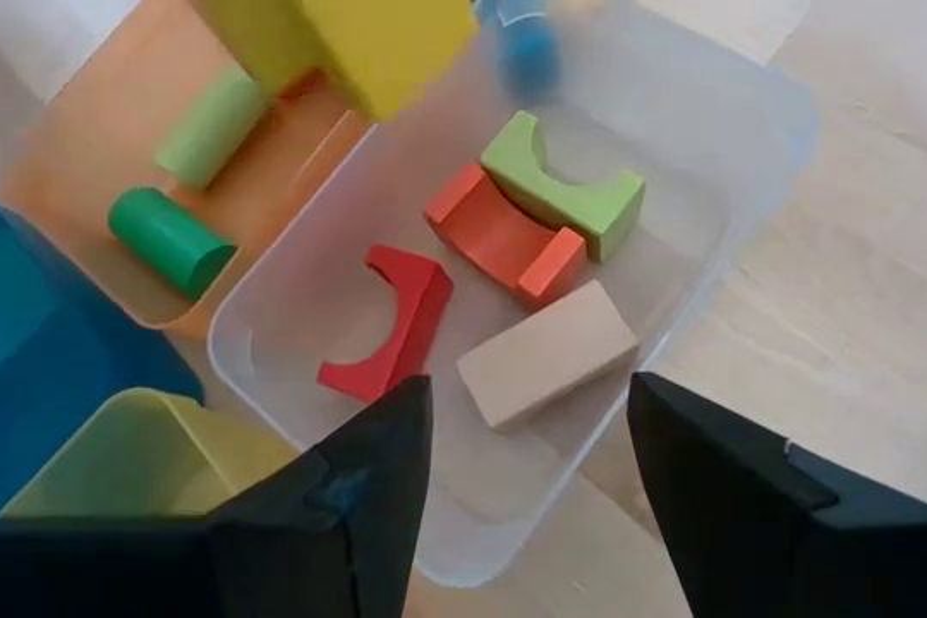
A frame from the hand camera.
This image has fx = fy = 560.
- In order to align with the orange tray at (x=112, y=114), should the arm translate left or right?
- Left
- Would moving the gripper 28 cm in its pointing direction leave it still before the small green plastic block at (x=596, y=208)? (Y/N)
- N
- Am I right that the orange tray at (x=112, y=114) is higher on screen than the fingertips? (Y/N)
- Y
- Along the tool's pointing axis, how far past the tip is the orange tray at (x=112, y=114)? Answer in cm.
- 19.3 cm
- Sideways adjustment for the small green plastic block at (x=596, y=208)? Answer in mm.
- 34 mm to the right
